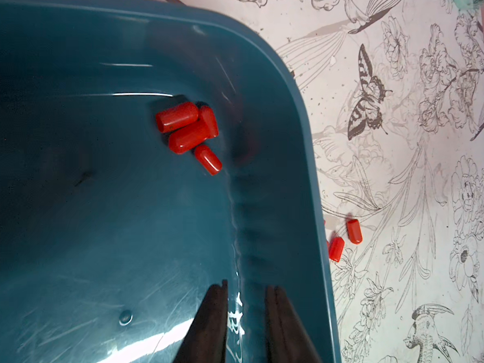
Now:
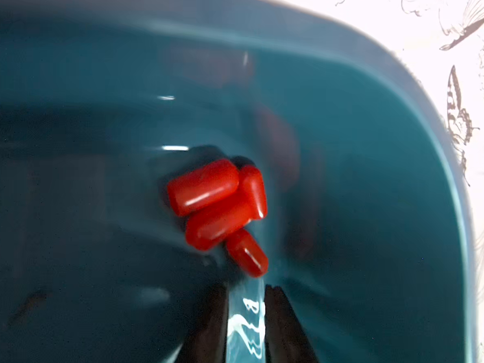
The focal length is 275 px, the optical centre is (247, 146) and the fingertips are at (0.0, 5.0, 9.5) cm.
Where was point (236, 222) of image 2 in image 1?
[197, 138]
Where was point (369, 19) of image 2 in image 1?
[285, 14]
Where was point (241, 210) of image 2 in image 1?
[200, 131]
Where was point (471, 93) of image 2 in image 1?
[381, 64]
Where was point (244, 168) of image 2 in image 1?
[201, 107]
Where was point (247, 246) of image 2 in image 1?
[206, 153]
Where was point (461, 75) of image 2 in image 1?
[370, 51]
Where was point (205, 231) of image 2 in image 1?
[179, 141]
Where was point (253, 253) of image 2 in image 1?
[211, 158]
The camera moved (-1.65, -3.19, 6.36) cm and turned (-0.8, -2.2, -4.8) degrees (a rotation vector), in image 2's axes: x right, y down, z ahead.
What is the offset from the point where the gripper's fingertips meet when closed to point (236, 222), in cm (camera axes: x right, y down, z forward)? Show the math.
Match in image 1: (197, 138)
Lens distortion: small
Without the rotation = (197, 138) rotated by (0.8, 2.2, 4.8) degrees = (209, 131)
Parallax in y = 131 - 222 = -91 px
Pixels from centre = 131 - 146 = -15 px
Depth = (focal length * move down - pixels from centre * move ahead) / parallax = (275 * (-3.19) - (-15) * 6.36) / (-91) = (-877.25 - (-95.4)) / (-91) = -781.85 / (-91) = 8.6 cm
Right of the camera ~ -0.4 cm
Down from the camera ~ 2.2 cm
From the fingertips = (right, down, depth) - fingertips = (-0.4, 2.2, 8.6) - (0.0, 5.0, 9.5) = (-0.4, -2.8, -0.9) cm
Between the fingers? no
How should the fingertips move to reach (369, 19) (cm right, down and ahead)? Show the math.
Match in image 1: (285, 14)
Lens distortion: small
Without the rotation = (285, 14) rotated by (0.8, 2.2, 4.8) degrees = (307, 12)
Parallax in x = 307 - 369 = -62 px
Pixels from centre = 307 - 247 = 60 px
Depth = (focal length * move right - pixels from centre * move ahead) / parallax = (275 * (-1.65) - 60 * 6.36) / (-62) = (-453.75 - 381.6) / (-62) = -835.35 / (-62) = 13.5 cm
Right of the camera ~ 6.0 cm
Down from the camera ~ -5.9 cm
From the fingertips = (right, down, depth) - fingertips = (6.0, -5.9, 13.5) - (0.0, 5.0, 9.5) = (6.0, -10.9, 4.0) cm
Between the fingers? no
